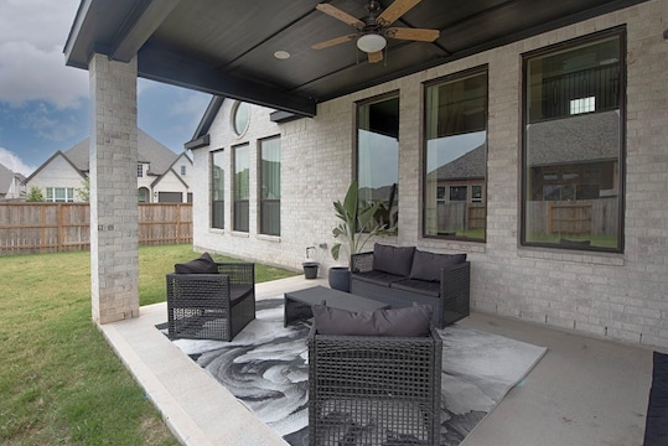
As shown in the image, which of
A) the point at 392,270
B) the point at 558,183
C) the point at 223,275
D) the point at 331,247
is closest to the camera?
the point at 223,275

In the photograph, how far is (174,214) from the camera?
1331cm

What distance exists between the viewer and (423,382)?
78.5 inches

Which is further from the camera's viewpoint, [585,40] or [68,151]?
[68,151]

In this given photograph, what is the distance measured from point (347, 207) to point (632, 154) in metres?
3.83

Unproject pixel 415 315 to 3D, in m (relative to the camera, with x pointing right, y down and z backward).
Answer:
(0.50, 0.57, -2.13)

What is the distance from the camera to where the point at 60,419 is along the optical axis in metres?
2.33

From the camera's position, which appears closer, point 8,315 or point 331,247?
point 8,315

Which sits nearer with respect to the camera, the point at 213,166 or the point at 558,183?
the point at 558,183

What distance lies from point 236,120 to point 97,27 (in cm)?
618

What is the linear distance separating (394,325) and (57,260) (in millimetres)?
10550

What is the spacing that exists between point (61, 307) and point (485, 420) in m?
5.72

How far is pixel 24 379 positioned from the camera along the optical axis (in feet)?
9.36

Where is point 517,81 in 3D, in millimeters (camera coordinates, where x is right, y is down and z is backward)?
(2441, -1903, -4577)

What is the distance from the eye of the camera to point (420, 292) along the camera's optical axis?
168 inches

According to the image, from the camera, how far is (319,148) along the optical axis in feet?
24.1

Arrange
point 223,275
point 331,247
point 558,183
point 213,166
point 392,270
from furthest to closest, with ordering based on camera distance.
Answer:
point 213,166
point 331,247
point 392,270
point 558,183
point 223,275

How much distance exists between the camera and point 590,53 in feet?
13.7

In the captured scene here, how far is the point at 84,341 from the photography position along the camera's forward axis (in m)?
3.67

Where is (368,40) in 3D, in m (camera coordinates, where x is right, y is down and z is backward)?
(0.36, -1.94, -3.53)

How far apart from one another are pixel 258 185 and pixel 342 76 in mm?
4048

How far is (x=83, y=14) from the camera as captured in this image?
11.0ft

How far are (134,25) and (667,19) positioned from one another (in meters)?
5.54
